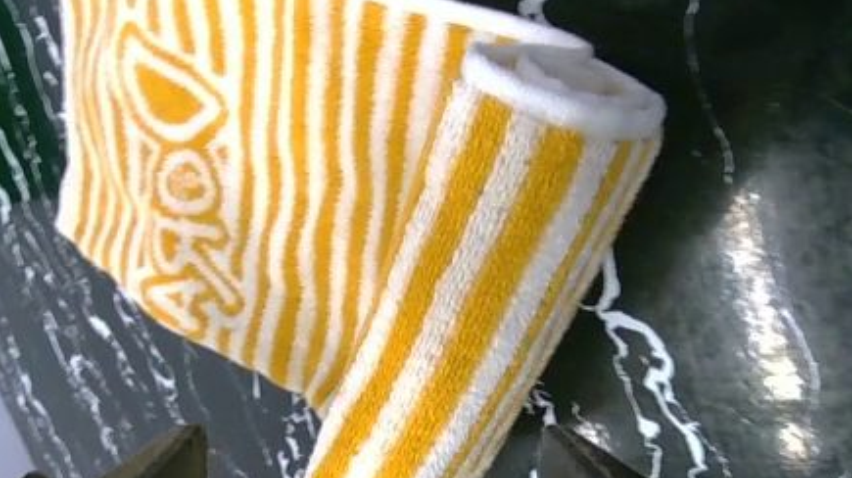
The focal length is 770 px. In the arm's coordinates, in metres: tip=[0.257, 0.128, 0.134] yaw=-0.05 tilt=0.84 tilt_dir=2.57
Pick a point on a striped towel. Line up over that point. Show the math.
Striped towel: at (361, 181)
Where the gripper would land: (570, 315)
Gap right in the picture ≈ -0.102 m
Gap up in the picture ≈ 0.009 m
Picture right, in the arm's axes = (cos(yaw), sin(yaw)) = (cos(-0.05), sin(-0.05)) = (0.999, -0.050)
Picture up, in the arm's axes = (-sin(yaw), cos(yaw)) = (0.050, 0.999)
Move = gap right * picture right + gap up * picture up = -0.102 * (0.999, -0.050) + 0.009 * (0.050, 0.999) = (-0.101, 0.014) m
New position = tip + move = (0.257, 0.128) + (-0.101, 0.014) = (0.156, 0.142) m
Length of the move = sqrt((-0.101)^2 + 0.014^2) = 0.102 m
Lined up before moving (within 0.02 m)? 0.102 >= 0.02, so no
